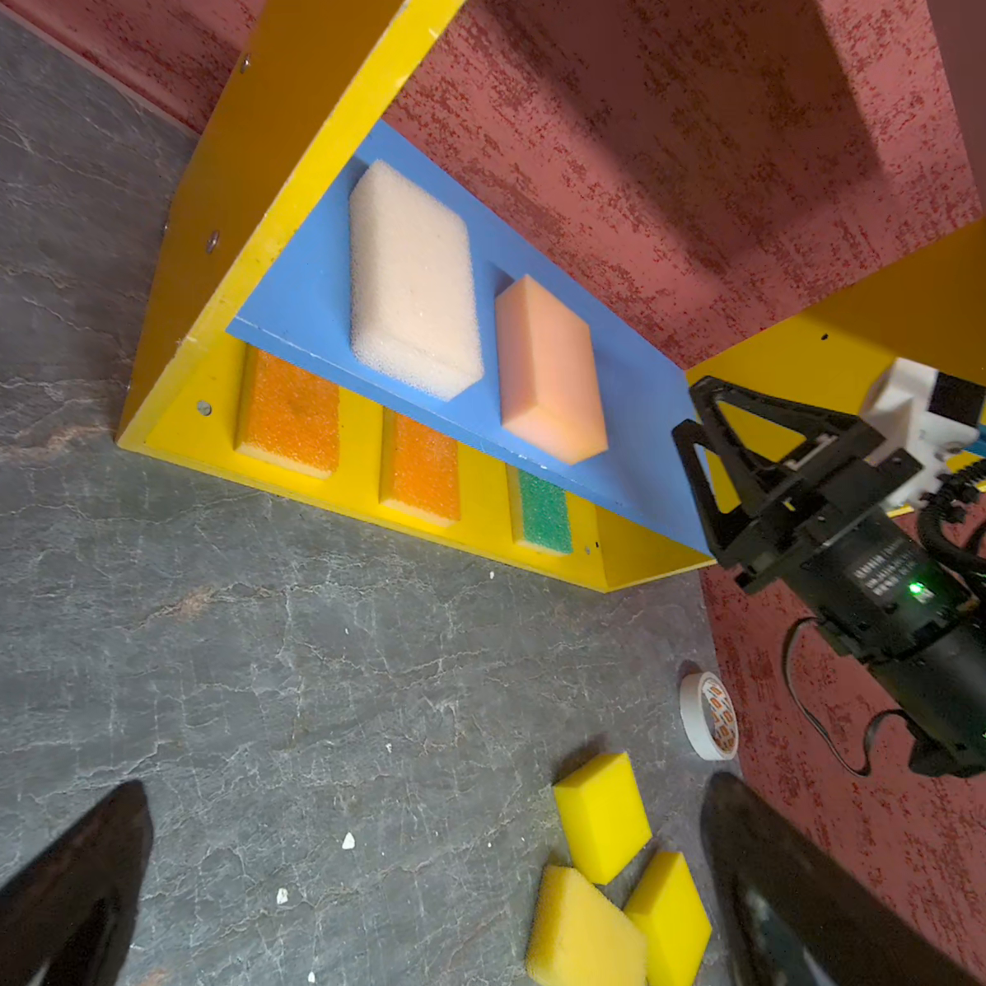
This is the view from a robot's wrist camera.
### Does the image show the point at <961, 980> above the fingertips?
no

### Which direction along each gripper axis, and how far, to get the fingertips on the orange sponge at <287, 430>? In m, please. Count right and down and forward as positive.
-0.090, 0.047, 0.293

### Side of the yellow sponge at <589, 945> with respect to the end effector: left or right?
right

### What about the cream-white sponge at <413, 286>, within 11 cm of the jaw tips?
no

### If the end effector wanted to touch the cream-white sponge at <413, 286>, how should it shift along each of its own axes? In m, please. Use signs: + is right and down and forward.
-0.003, -0.047, 0.240

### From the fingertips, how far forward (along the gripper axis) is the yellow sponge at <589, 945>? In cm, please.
16.7

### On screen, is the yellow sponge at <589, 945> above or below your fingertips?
below

